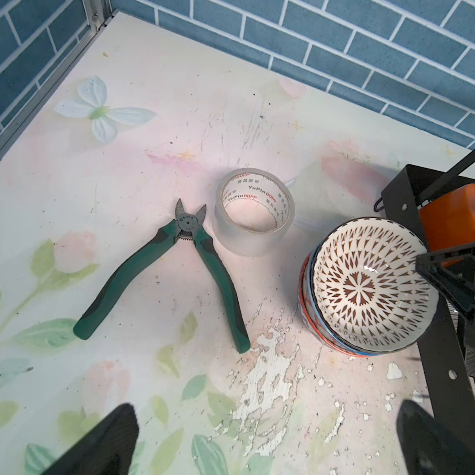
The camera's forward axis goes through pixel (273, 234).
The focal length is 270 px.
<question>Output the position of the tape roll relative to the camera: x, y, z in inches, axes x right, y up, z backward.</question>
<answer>(-0.5, 2.4, -14.0)</answer>
